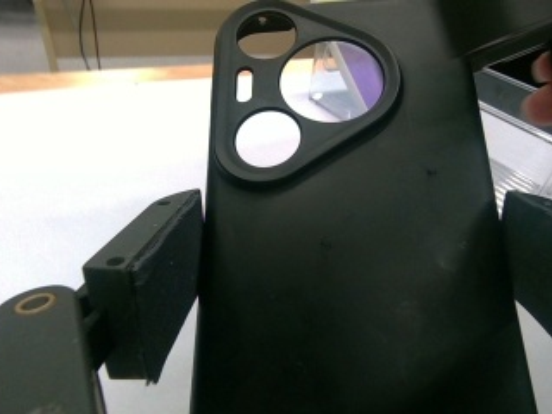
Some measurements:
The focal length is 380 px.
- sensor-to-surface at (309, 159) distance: 9.6 centimeters.
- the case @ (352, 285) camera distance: 8.8 centimeters.
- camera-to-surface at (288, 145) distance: 32.5 centimeters.
